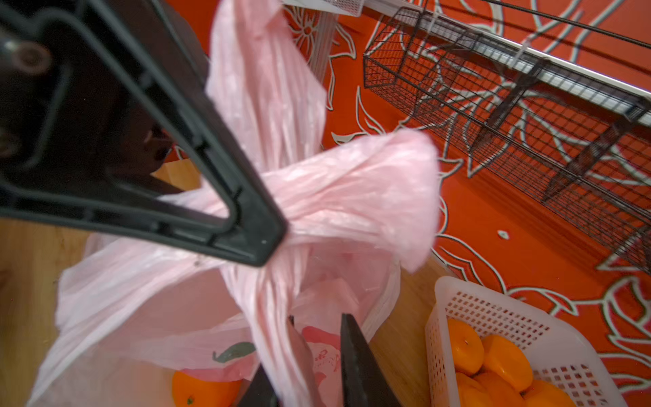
(1) Self-check: in my camera frame, up or down to aim at the loose twist at (339, 197)? Reply in plain English.
Solution: In my own camera frame, to point at the loose twist at (339, 197) I have to go up.
(2) How far is the loose twist at (339, 197) laterally from where the fingertips are, in mm? No need to be exact. Reply in plain English.
Solution: The left/right displacement of the loose twist at (339, 197) relative to the tool tip is 5 mm to the right.
(3) How far off is the loose twist at (339, 197) from whoever took this picture, in mm? No need to be exact. Reply in plain English.
Solution: The loose twist at (339, 197) sits 66 mm from the camera.
